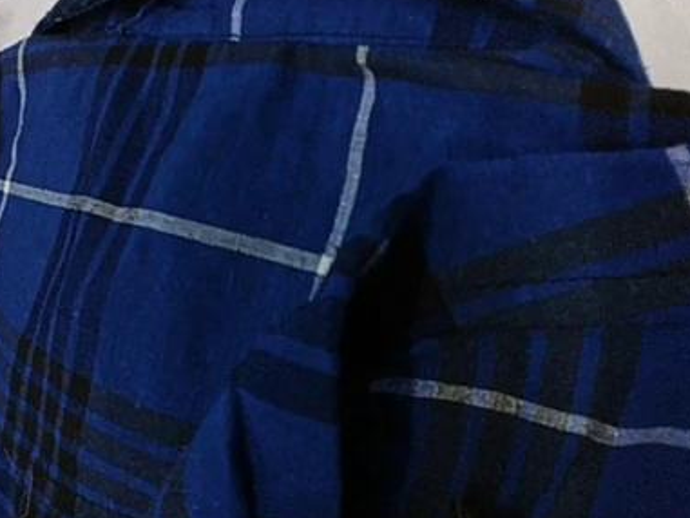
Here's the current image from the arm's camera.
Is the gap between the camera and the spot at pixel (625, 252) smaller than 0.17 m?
yes

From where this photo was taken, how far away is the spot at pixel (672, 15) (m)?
0.104 m

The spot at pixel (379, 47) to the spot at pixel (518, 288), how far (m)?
0.050 m

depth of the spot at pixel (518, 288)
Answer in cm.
9.1 cm

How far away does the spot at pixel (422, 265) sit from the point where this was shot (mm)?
98 mm

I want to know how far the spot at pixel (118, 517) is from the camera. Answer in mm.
120 mm

